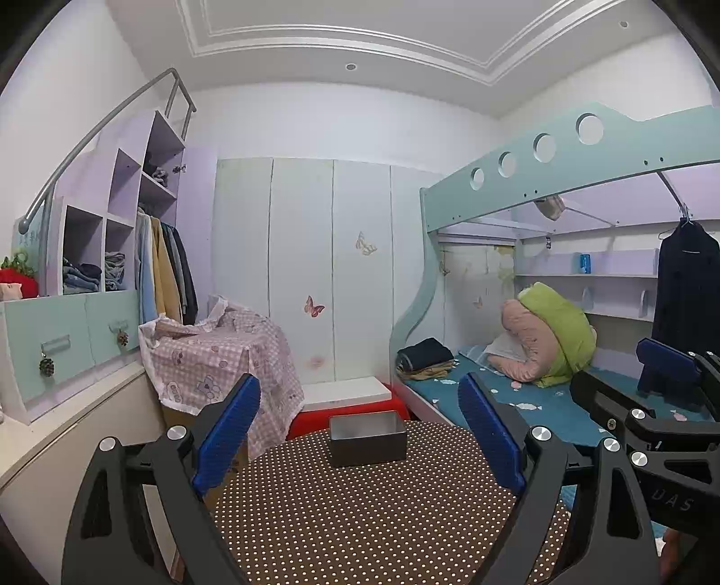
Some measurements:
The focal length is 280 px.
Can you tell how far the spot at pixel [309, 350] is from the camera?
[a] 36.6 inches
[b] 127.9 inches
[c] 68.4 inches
[c] 68.4 inches
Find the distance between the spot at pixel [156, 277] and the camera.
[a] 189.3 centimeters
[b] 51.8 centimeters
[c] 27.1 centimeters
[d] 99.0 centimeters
[d] 99.0 centimeters
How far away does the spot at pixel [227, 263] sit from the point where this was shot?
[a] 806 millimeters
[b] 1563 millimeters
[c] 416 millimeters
[b] 1563 millimeters
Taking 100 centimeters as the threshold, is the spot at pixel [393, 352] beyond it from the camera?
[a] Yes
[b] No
[a] Yes
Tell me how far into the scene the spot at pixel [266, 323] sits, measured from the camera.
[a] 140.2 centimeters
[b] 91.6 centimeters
[a] 140.2 centimeters
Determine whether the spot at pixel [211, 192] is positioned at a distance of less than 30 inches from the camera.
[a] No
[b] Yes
[a] No
